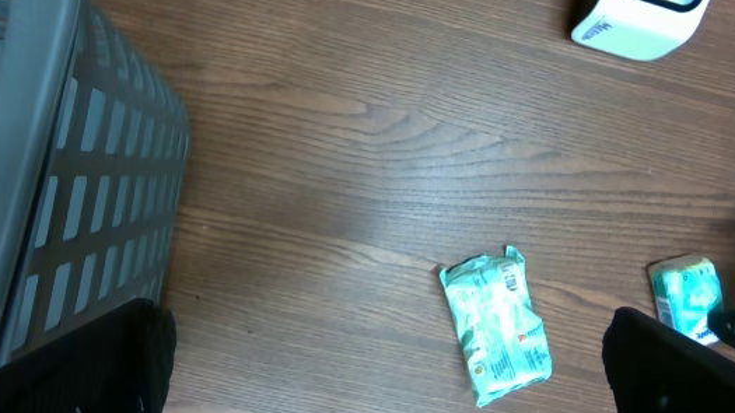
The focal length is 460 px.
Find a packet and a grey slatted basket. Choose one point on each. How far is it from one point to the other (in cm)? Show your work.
Packet: pixel (499, 325), depth ≈ 38.5 cm
Grey slatted basket: pixel (20, 261), depth ≈ 14.0 cm
Gap across the image ≈ 23.6 cm
Depth gap = 38.5 - 14.0 = 24.5 cm
Straight-line distance = sqrt(gap across the image^2 + depth gap^2) = sqrt(23.6^2 + 24.5^2) = 34.0 cm
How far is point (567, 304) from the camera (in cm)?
42.1
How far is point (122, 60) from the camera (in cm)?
21.6
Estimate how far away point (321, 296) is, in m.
0.399
